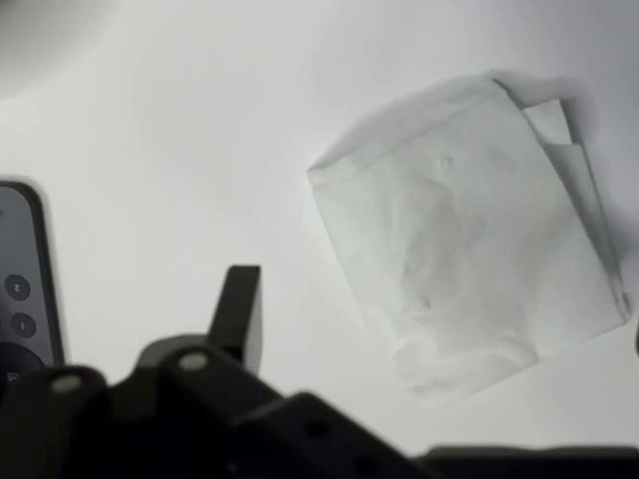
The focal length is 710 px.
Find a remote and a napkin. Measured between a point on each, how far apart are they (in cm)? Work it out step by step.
Remote: pixel (1, 284), depth ≈ 33.8 cm
Napkin: pixel (472, 236), depth ≈ 26.8 cm
Offset in the image plane ≈ 21.0 cm
Depth offset = 33.8 - 26.8 = 7.0 cm
Total distance = √(offset in the image plane² + depth offset²) = √(21.0² + 7.0²) = 22.1 cm
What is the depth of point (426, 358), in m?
0.286
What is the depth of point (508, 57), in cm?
27.0
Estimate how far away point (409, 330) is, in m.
0.283
